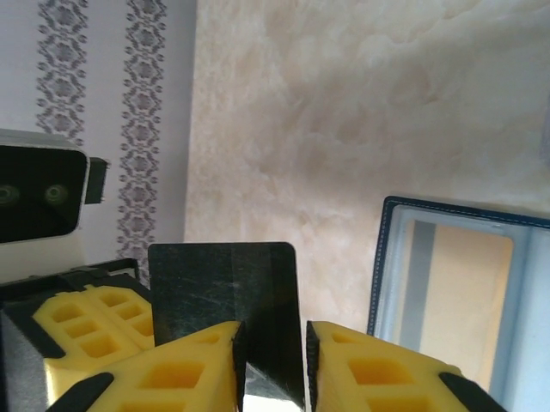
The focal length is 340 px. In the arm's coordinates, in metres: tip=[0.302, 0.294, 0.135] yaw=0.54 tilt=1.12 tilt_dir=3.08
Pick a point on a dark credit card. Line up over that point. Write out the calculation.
Dark credit card: at (224, 284)
Going straight down, the gripper lands at: (277, 337)
Offset right in the image ≈ -0.011 m
Offset up in the image ≈ 0.014 m
Image right, in the arm's axes = (cos(yaw), sin(yaw)) = (cos(0.54), sin(0.54)) = (0.858, 0.514)
Image up, in the arm's axes = (-sin(yaw), cos(yaw)) = (-0.514, 0.858)
Move = offset right × image right + offset up × image up = -0.011 × (0.858, 0.514) + 0.014 × (-0.514, 0.858) = (-0.017, 0.006) m
Goal = tip + move = (0.302, 0.294) + (-0.017, 0.006) = (0.285, 0.300) m
Distance to move = √((-0.017)² + 0.006²) = 0.018 m
Lined up to begin with (within 0.02 m)? 0.018 < 0.02, so yes
